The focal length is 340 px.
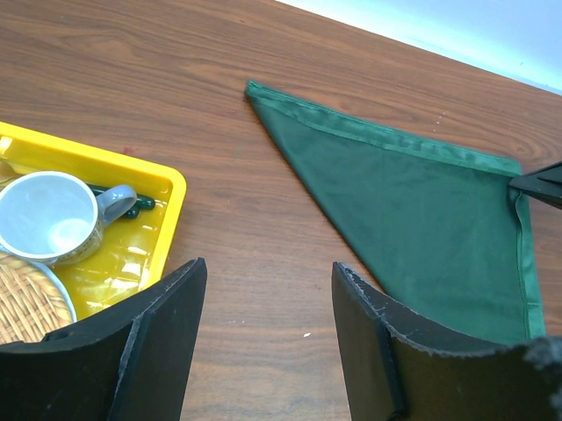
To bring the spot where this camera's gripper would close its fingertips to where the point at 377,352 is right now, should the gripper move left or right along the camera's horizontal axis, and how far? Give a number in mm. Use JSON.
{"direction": "right", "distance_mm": 29}

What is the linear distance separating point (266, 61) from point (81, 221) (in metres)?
0.32

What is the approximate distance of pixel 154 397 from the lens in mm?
91

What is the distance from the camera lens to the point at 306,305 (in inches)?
15.32

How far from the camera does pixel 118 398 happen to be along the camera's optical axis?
70 mm

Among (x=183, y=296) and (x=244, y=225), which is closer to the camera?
(x=183, y=296)

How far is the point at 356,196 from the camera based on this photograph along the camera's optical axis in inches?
17.80

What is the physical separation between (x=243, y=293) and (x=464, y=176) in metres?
0.38

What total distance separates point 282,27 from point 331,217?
0.963 feet

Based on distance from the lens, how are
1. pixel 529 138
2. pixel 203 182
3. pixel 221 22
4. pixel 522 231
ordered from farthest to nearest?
1. pixel 529 138
2. pixel 522 231
3. pixel 221 22
4. pixel 203 182

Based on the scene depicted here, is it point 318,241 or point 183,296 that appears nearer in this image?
point 183,296

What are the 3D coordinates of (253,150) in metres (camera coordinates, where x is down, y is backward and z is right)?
(-0.078, -0.426, -0.042)

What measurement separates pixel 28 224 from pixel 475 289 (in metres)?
0.52

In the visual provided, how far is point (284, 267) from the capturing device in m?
0.40

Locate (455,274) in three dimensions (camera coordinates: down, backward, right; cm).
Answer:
(8.3, -46.6, 23.1)

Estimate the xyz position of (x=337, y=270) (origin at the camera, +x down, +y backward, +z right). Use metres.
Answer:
(0.023, -0.135, 0.020)

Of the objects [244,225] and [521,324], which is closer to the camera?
[244,225]

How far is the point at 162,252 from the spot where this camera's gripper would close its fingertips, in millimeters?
183

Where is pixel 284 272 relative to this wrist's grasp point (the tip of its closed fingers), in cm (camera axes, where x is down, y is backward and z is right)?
(4.3, -24.5, 0.5)

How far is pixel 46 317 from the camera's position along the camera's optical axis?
274 mm

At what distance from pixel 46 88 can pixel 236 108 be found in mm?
209

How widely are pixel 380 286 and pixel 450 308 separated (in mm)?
105

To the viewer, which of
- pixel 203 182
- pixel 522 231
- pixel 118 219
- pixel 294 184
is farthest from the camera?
pixel 522 231

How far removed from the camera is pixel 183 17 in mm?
453

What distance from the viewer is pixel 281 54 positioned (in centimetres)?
48.5

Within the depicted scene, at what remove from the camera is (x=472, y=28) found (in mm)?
579

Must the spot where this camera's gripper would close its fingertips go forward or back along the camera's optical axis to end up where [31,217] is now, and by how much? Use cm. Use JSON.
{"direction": "forward", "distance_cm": 12.0}
